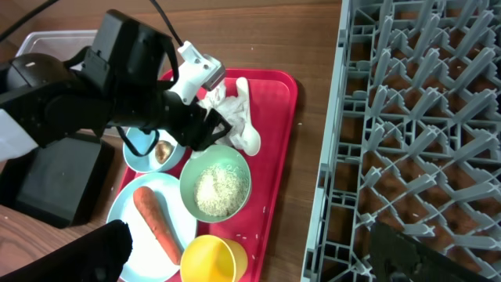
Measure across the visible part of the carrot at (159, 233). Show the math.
Actual span ≈ 13.4 cm
Opposite edges: (139, 187), (172, 262)
Span in the image = √((172 - 139)² + (262 - 187)²) = 82 px
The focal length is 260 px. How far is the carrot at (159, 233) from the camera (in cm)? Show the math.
Distance = focal length × actual span / span in the image = 260 × 13.4 / 82 = 42.5 cm
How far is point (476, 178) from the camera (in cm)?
31.1
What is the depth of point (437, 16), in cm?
31.3
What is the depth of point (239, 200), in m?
0.402
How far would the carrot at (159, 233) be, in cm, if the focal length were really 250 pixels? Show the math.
Distance = focal length × actual span / span in the image = 250 × 13.4 / 82 = 40.9 cm
